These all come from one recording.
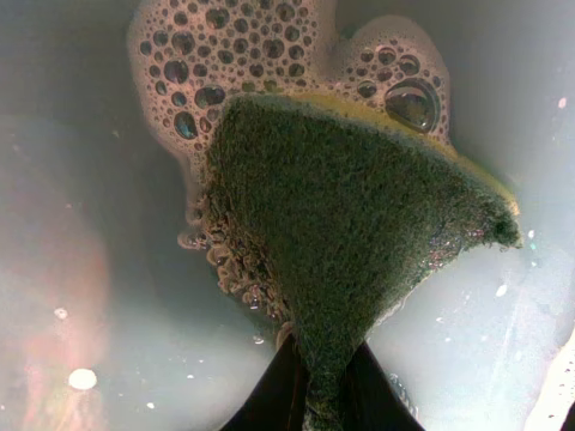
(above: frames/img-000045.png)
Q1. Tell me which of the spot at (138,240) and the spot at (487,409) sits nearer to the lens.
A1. the spot at (138,240)

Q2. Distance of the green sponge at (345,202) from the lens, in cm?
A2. 7.4 cm

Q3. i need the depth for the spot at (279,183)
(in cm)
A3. 7.6 cm

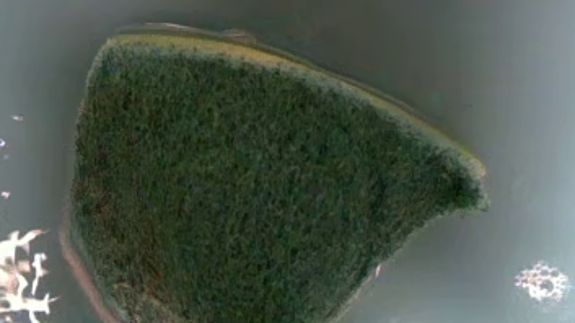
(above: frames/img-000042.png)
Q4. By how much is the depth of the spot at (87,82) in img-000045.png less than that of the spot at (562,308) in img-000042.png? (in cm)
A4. 2.3 cm

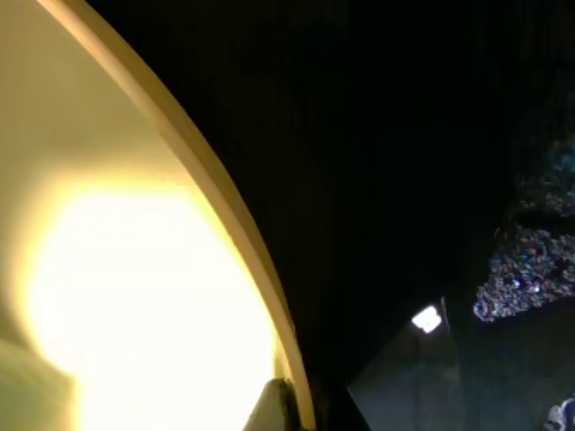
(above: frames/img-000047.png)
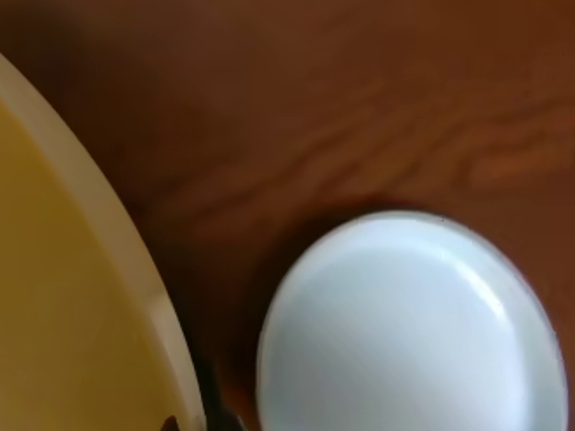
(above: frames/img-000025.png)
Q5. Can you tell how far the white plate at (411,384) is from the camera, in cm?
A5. 33.5 cm

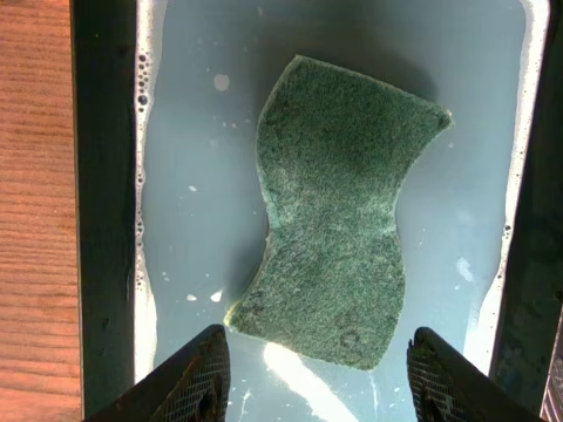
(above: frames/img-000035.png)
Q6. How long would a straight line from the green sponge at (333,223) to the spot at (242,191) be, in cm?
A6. 4.6 cm

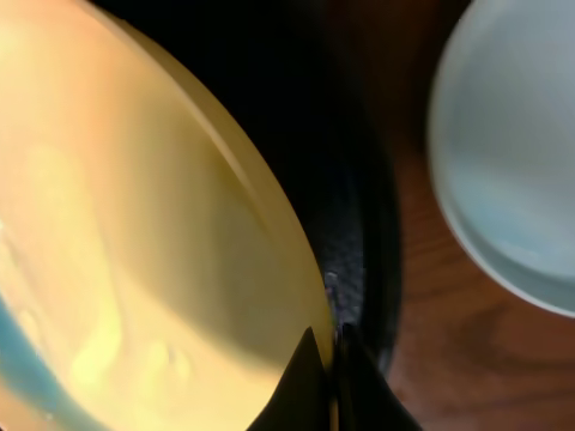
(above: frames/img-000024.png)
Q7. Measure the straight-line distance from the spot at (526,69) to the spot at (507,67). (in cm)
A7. 1.0 cm

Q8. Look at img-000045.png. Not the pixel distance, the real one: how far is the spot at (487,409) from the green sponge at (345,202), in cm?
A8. 8.7 cm

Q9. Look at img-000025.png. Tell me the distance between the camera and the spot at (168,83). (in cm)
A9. 33.5 cm

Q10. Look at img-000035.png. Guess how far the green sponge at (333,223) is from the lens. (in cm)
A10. 15.1 cm

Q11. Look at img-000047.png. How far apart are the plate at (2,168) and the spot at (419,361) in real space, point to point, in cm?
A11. 7.6 cm

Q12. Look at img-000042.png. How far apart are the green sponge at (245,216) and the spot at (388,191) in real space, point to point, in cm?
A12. 2.3 cm

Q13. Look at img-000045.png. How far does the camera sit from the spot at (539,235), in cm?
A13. 9.1 cm

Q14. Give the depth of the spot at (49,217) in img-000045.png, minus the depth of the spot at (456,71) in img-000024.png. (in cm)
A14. -9.7 cm

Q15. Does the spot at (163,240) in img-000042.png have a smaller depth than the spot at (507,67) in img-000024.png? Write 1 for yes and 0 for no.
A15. 1

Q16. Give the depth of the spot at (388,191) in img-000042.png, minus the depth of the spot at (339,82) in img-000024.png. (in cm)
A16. -10.8 cm

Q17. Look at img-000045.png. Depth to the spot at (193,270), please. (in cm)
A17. 9.3 cm

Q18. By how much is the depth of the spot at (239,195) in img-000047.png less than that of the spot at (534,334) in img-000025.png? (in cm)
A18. 28.5 cm

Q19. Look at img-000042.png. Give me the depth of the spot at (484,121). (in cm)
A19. 9.6 cm

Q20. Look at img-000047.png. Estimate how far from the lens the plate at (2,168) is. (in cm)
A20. 9.2 cm

